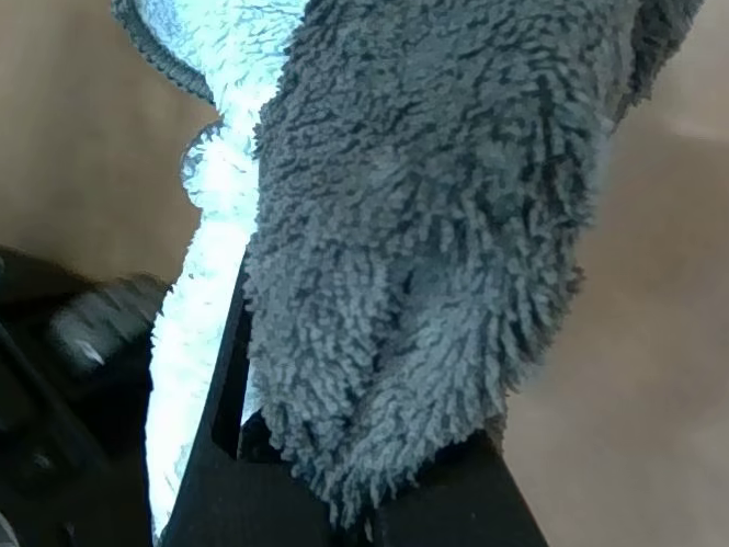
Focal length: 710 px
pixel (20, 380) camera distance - 45.2 cm
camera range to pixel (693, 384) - 39.0 cm
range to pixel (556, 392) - 43.4 cm
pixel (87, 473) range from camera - 43.4 cm
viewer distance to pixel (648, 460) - 41.5 cm
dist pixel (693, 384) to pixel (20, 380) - 40.9 cm
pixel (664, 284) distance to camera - 38.4 cm
